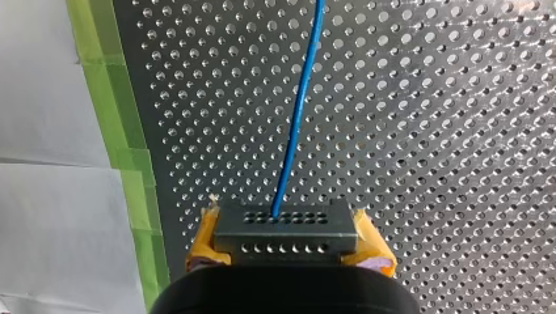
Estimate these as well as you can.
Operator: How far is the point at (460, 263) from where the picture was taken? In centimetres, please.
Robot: Around 43.6cm.
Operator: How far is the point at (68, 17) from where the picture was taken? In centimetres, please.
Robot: Around 39.5cm.
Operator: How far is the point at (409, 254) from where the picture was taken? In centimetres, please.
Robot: Around 44.4cm.
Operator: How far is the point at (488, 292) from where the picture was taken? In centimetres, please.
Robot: Around 45.0cm.
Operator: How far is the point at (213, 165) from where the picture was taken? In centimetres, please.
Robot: Around 44.0cm.
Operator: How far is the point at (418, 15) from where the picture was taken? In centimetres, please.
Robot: Around 34.3cm.
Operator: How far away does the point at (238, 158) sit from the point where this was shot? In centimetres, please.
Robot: Around 42.9cm.
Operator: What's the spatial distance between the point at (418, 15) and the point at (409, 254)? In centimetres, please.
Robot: Around 25.2cm.
